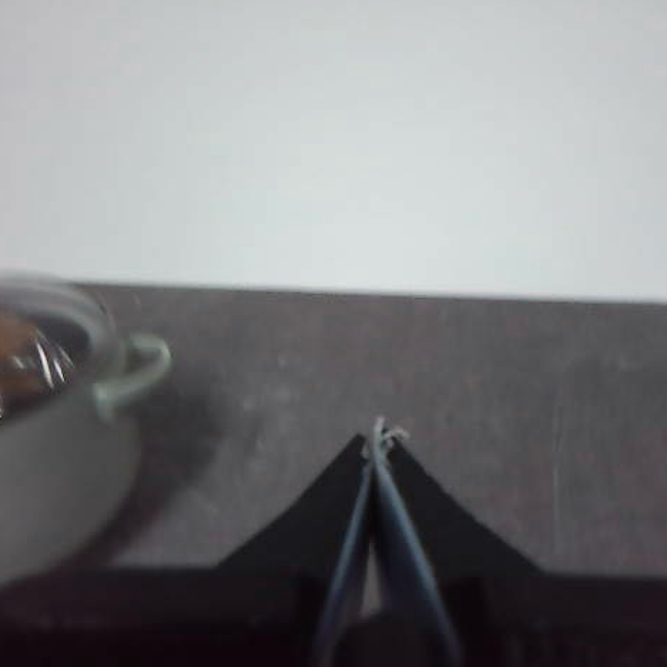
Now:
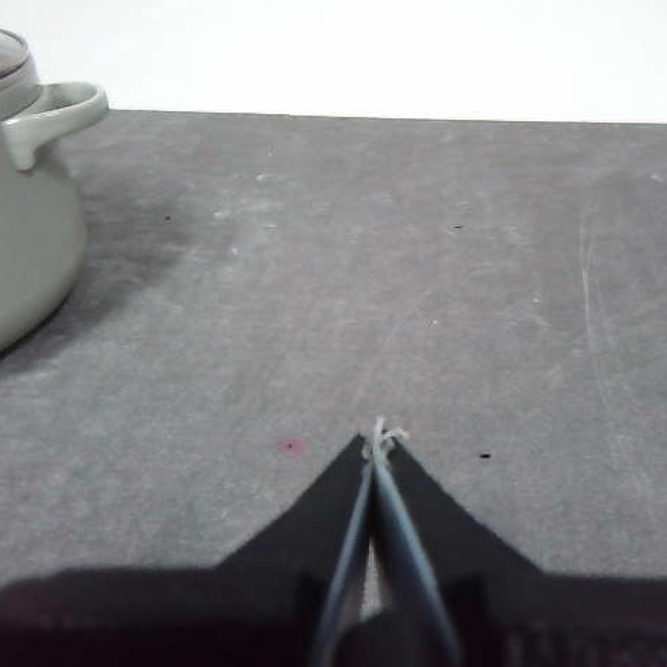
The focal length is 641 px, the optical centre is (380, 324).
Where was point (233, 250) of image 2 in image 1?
[258, 444]
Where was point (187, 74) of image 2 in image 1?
[219, 257]
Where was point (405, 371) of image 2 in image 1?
hidden
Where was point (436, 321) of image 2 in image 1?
hidden
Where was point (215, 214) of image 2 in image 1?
[244, 405]
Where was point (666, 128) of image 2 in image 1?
[634, 306]
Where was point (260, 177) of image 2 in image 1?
[281, 362]
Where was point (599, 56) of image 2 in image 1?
[572, 248]
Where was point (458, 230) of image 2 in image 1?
[449, 421]
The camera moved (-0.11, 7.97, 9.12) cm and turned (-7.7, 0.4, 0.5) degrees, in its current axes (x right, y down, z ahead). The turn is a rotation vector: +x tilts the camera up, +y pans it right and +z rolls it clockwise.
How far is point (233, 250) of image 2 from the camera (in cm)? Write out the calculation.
In image 1: (258, 444)
Lens distortion: small
With the camera's turn undone = (258, 444) rotated by (7.7, -0.4, -0.5) degrees = (256, 358)
Parallax in y = 358 - 250 = 108 px
Pixels from centre = 358 - 324 = 34 px
Depth = (focal length * move down - pixels from centre * move ahead) / parallax = (641 * 7.97 - 34 * 9.12) / 108 = (5108.77 - 310.08) / 108 = 4798.69 / 108 = 44.4 cm
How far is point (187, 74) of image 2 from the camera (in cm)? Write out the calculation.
In image 1: (219, 257)
Lens distortion: small
With the camera's turn undone = (219, 257) rotated by (7.7, -0.4, -0.5) degrees = (209, 169)
Parallax in y = 169 - 74 = 95 px
Pixels from centre = 169 - 324 = -155 px
Depth = (focal length * move down - pixels from centre * move ahead) / parallax = (641 * 7.97 - (-155) * 9.12) / 95 = (5108.77 - (-1413.6)) / 95 = 6522.37 / 95 = 68.7 cm
